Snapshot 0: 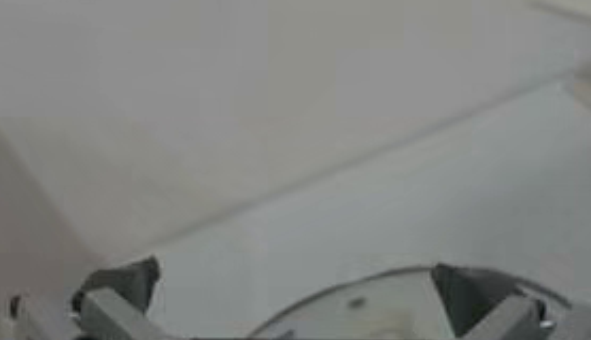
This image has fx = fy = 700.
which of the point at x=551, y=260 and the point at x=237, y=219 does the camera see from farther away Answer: point at x=237, y=219
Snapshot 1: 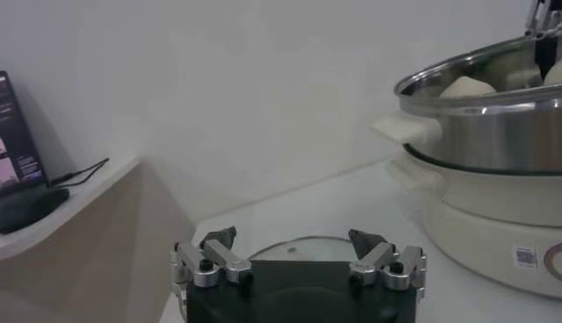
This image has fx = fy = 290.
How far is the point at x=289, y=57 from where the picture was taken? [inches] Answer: 23.8
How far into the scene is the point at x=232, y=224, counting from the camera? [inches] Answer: 25.2
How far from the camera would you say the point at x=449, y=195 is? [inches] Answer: 12.3
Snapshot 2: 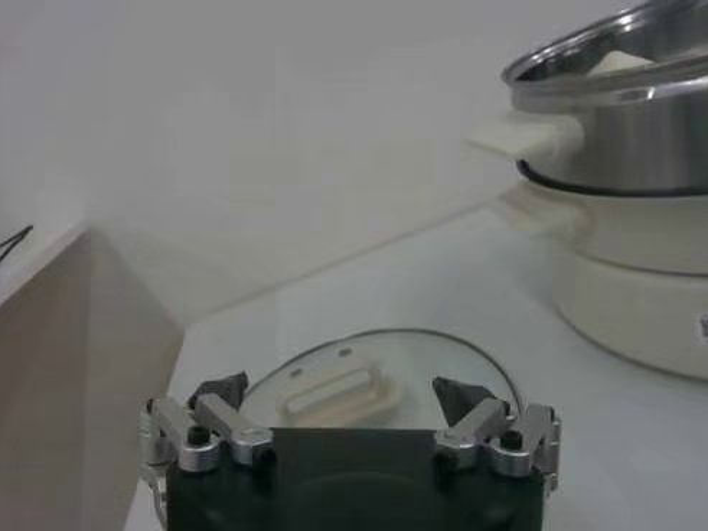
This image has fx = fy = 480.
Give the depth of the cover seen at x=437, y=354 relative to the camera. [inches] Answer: 17.6
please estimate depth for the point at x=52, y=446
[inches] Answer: 29.7
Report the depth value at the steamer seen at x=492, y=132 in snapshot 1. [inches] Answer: 9.6
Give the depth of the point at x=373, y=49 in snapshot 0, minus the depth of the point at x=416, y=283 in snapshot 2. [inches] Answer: 3.9
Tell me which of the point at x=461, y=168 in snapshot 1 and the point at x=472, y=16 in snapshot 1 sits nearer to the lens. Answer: point at x=461, y=168 in snapshot 1
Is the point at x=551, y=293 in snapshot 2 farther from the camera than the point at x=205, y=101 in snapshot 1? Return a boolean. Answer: false
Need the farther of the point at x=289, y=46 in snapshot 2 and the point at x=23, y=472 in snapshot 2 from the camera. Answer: point at x=23, y=472 in snapshot 2
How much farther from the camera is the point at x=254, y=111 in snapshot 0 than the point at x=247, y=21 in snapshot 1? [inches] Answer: 4.5
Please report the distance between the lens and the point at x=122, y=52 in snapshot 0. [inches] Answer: 26.0
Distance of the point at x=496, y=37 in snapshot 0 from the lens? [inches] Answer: 27.0
